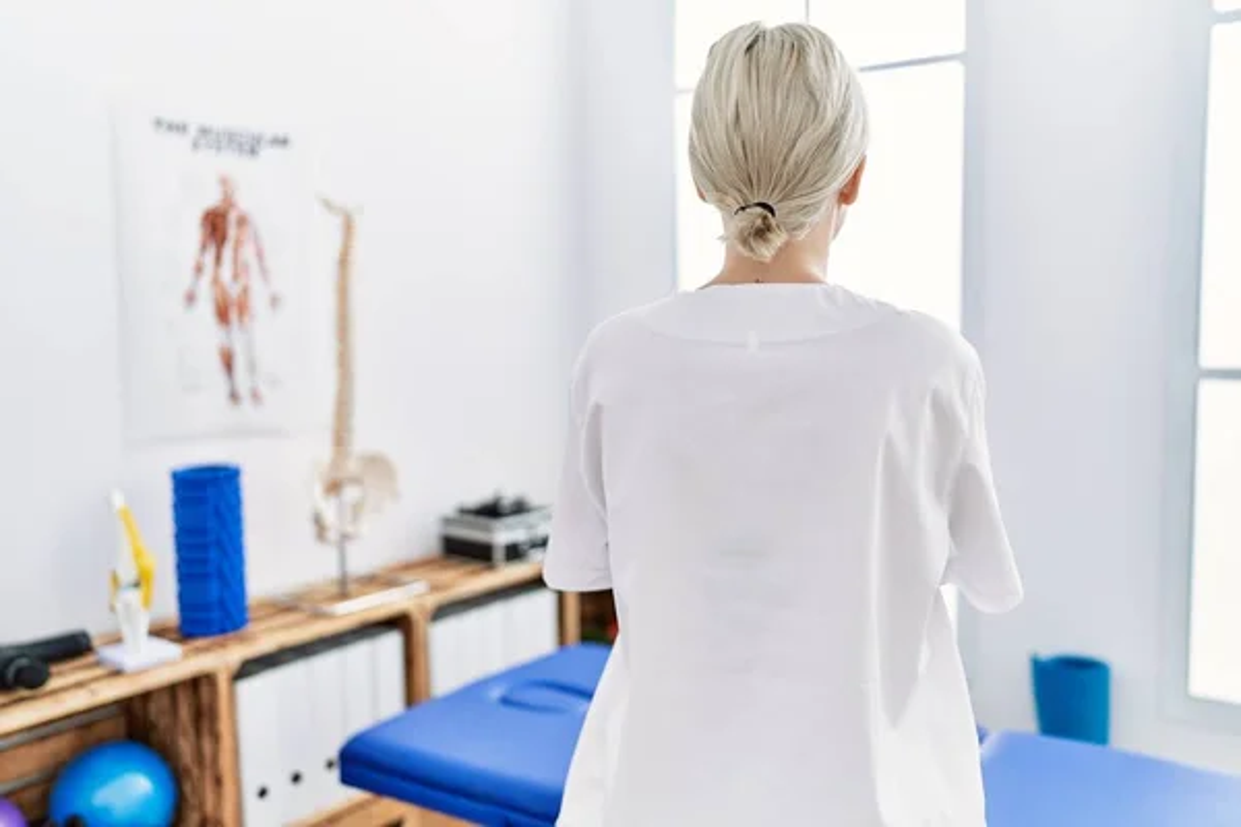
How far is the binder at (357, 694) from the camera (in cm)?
252.3
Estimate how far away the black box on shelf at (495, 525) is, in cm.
301.7
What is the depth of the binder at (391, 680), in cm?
259.9
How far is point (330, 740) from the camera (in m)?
2.447
